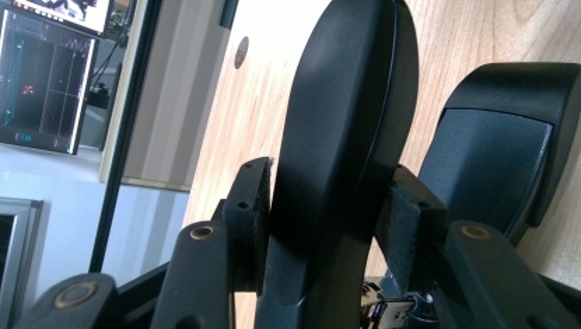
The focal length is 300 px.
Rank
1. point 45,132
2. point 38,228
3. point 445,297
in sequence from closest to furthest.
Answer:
point 445,297 < point 38,228 < point 45,132

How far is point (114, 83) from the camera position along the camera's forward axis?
166.7 centimetres

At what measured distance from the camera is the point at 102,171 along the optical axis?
130.2cm

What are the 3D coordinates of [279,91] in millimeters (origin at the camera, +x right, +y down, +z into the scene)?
(-12, -79, 328)

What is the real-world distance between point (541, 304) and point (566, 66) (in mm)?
111

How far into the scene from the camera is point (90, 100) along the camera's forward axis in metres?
1.65

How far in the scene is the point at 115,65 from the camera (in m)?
1.70

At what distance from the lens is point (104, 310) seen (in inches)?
2.00

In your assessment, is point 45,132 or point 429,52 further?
point 45,132

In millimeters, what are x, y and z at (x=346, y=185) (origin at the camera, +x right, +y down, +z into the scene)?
(12, 5, 66)

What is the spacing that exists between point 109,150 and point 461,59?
4.652ft

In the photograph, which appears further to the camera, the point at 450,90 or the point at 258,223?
the point at 450,90

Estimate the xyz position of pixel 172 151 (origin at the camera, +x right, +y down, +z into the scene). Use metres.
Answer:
(-0.561, -0.060, 1.446)

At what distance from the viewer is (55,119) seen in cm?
152.5

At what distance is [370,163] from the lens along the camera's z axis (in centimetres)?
6.6

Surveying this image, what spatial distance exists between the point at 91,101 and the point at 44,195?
0.69 m

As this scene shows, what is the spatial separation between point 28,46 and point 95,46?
273mm

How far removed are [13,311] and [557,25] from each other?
1.73 meters

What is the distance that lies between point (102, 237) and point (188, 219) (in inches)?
27.87

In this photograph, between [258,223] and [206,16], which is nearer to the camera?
[258,223]

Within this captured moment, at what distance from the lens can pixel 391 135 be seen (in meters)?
0.07

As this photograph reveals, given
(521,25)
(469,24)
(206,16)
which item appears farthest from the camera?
(206,16)

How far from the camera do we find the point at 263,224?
8.1cm
